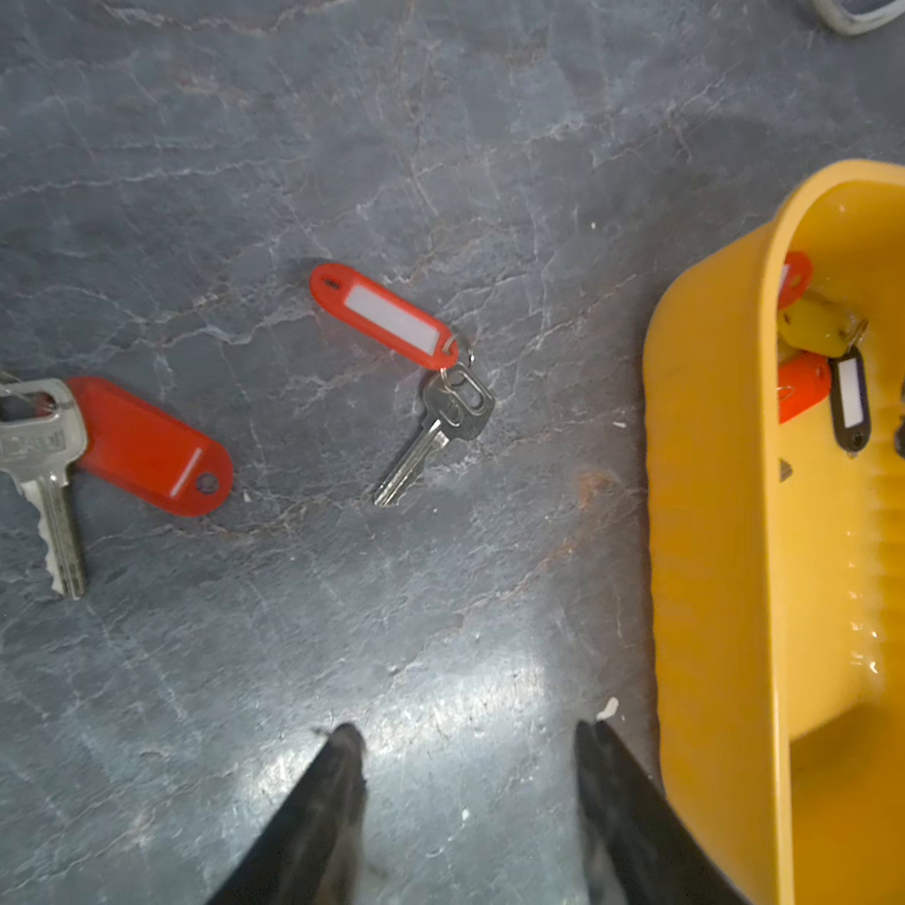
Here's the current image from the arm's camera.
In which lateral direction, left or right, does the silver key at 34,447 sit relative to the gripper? left
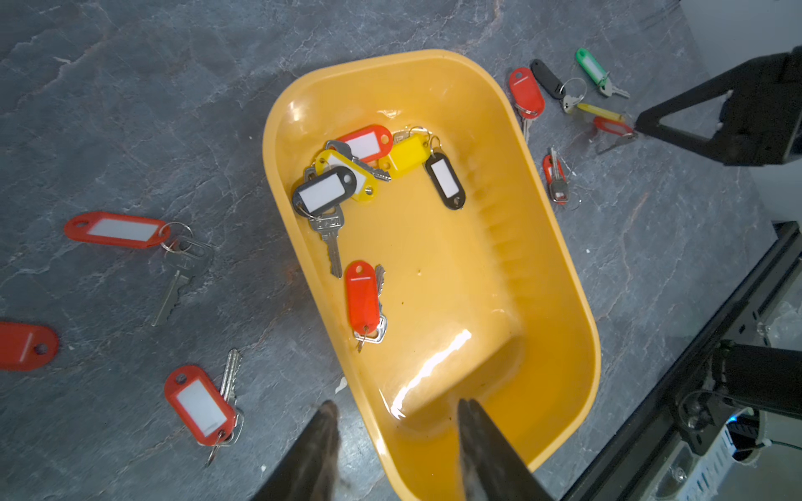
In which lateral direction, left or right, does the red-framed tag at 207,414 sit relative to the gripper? left
